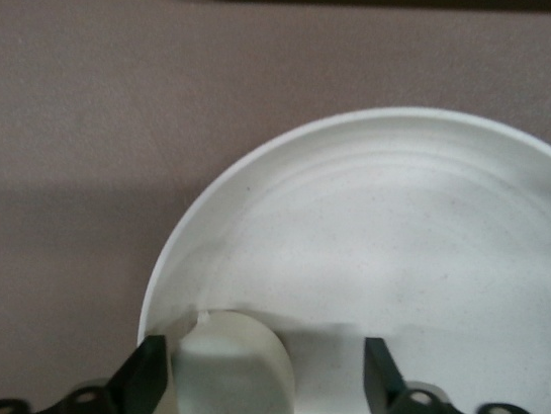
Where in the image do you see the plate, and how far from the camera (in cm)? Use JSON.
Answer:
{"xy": [418, 232], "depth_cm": 15.4}

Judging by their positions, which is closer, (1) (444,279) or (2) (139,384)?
(2) (139,384)

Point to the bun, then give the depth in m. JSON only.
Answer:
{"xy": [231, 385], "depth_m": 0.140}

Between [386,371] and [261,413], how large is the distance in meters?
0.05

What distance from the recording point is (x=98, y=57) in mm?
166

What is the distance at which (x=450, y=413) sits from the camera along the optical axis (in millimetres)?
104

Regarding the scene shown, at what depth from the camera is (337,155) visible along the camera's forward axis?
0.483 feet

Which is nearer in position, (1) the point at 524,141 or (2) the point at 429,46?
(1) the point at 524,141

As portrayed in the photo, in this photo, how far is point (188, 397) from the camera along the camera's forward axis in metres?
0.14

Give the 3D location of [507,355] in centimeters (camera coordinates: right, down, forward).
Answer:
(9.5, 6.1, 15.5)

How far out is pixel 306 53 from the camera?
0.16 m

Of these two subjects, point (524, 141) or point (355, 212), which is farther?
point (355, 212)

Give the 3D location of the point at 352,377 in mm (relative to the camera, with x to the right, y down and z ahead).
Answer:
(33, 73, 165)

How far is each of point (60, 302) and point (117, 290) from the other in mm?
29

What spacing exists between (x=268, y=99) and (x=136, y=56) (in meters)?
0.06

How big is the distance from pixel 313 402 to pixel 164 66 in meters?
0.16

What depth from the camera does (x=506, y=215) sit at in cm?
14.8

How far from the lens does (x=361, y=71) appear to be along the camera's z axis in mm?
154

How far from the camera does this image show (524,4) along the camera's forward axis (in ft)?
0.47
